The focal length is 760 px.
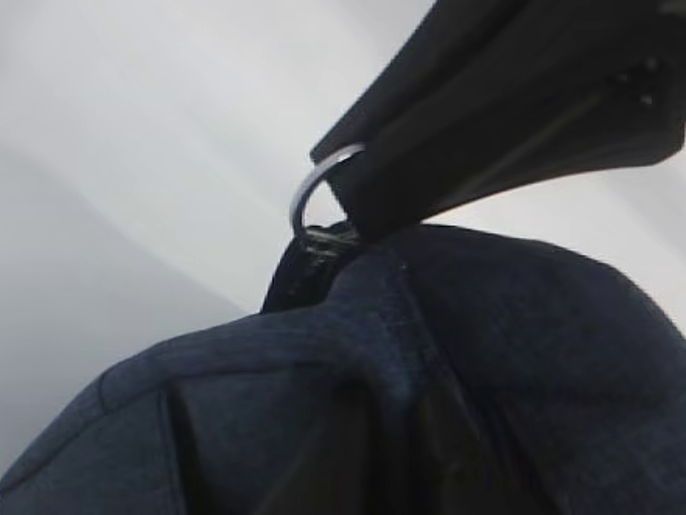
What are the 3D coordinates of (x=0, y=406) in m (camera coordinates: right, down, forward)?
(-0.103, 0.045, 0.238)

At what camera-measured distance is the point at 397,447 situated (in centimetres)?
10.0

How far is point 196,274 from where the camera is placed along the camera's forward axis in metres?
0.284

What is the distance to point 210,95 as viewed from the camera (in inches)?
12.59

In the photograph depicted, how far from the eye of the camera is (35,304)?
0.254 m

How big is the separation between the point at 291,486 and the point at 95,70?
0.248 m

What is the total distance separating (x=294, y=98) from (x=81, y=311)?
13.7 centimetres

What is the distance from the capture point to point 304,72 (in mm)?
350

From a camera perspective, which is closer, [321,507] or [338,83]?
[321,507]

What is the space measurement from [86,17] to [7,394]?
0.151 meters

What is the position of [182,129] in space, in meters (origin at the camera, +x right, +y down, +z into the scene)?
(-0.063, -0.051, 0.306)

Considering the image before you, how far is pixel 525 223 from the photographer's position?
1.276 feet

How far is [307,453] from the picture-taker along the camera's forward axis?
0.322 feet

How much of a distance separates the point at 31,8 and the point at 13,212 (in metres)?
0.087

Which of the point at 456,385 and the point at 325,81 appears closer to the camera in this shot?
the point at 456,385

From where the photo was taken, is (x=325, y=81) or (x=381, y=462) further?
(x=325, y=81)

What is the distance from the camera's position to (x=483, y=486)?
0.285 ft
